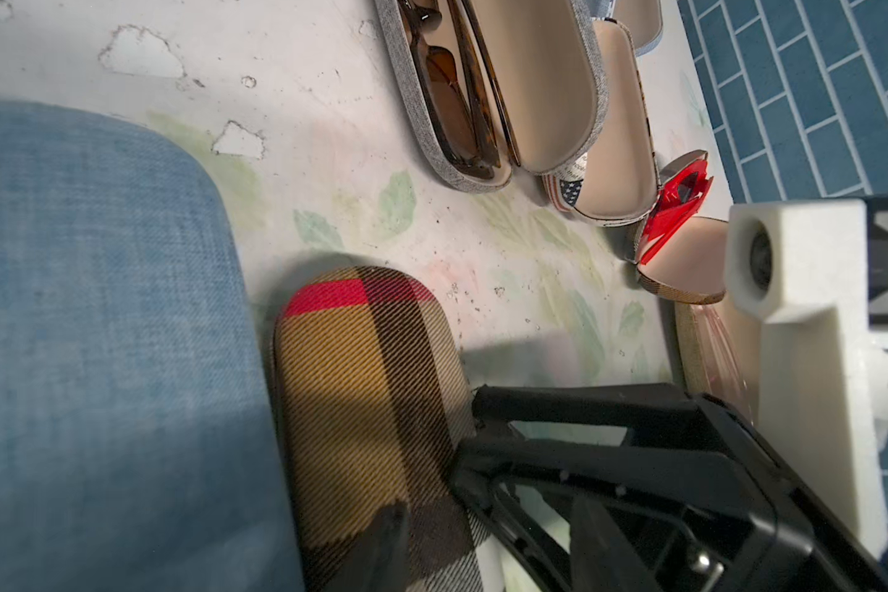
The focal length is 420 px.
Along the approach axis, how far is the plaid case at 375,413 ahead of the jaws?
3 cm
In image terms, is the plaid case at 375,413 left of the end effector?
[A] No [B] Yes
B
